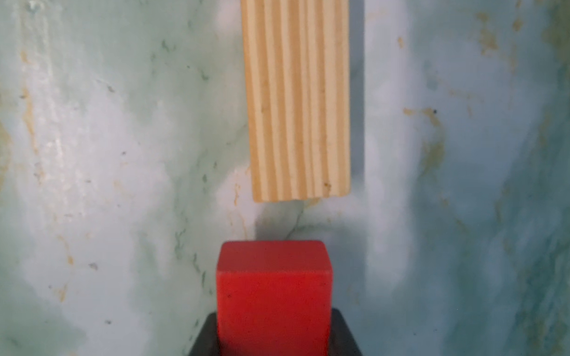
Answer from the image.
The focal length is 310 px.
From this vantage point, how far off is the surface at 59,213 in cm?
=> 9.6 centimetres
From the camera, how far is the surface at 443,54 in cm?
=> 10.4 centimetres
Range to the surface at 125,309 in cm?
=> 10.7 centimetres
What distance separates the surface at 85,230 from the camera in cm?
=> 9.8 centimetres
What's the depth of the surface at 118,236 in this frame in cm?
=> 10.1 centimetres
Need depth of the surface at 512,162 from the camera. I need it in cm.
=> 11.7 centimetres
